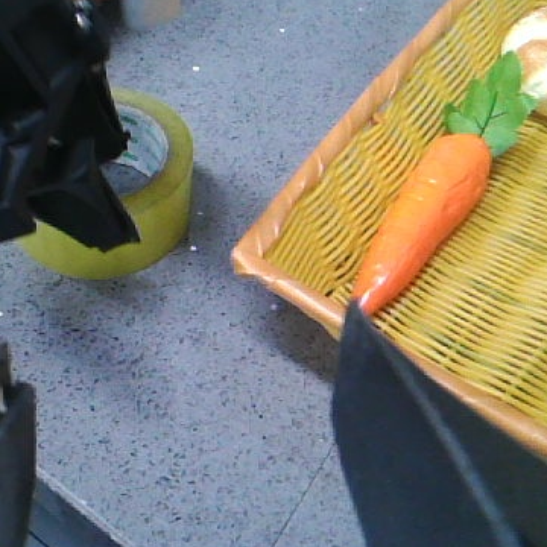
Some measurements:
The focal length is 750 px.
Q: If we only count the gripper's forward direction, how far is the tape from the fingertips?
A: 31.5 cm
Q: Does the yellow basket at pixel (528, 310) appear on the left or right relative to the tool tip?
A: Right
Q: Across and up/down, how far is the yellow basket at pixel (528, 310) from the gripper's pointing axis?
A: Right: 18.4 cm, down: 12.8 cm
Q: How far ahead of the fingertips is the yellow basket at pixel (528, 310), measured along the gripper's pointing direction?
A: 24.6 cm
